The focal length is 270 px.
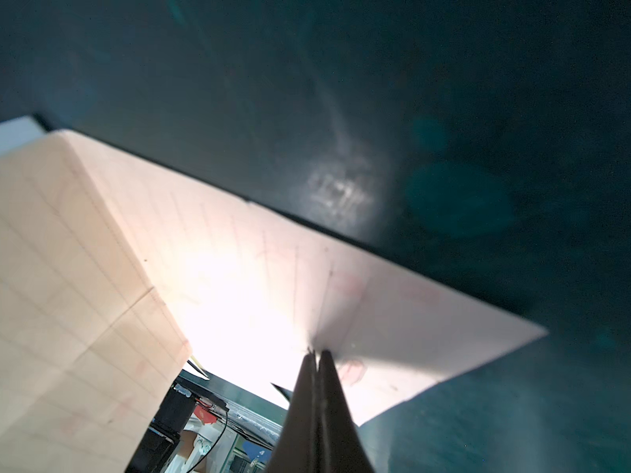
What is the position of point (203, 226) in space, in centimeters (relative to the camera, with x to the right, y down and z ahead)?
(-2.8, -0.3, 6.5)

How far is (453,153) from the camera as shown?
0.032 m

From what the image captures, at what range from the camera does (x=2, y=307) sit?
65mm

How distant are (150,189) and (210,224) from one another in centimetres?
1.6

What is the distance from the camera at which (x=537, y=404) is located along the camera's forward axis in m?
0.065

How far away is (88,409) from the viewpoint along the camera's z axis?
4.02 inches

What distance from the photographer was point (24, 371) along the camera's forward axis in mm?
76

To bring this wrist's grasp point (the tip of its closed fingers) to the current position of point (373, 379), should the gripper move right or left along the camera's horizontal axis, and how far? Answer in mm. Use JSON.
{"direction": "right", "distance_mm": 20}

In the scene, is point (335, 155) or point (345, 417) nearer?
point (335, 155)

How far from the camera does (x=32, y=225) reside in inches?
2.55

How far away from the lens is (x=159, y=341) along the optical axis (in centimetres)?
13.1

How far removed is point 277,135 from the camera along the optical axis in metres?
0.038

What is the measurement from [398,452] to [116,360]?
0.154m

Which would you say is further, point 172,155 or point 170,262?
point 170,262

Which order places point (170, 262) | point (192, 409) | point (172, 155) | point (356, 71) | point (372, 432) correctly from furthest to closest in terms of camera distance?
1. point (192, 409)
2. point (372, 432)
3. point (170, 262)
4. point (172, 155)
5. point (356, 71)

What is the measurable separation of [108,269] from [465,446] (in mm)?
143

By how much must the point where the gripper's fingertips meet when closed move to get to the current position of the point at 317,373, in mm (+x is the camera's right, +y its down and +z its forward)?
(1, -5, -12)

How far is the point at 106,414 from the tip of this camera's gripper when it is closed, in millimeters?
89

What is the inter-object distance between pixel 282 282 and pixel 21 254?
0.211 ft

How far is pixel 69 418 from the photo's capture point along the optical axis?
9.6 centimetres

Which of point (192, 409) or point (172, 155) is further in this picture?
point (192, 409)

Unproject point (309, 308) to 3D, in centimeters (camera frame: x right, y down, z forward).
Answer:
(-0.2, 1.8, 7.3)

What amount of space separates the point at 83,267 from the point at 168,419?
1.821 feet

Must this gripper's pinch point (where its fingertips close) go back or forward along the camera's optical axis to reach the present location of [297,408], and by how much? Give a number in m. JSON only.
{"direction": "back", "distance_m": 0.026}

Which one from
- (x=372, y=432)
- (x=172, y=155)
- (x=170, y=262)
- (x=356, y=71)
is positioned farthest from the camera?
(x=372, y=432)

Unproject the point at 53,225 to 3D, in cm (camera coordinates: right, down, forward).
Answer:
(-6.9, -0.3, 6.9)

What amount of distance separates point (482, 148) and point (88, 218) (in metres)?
0.098
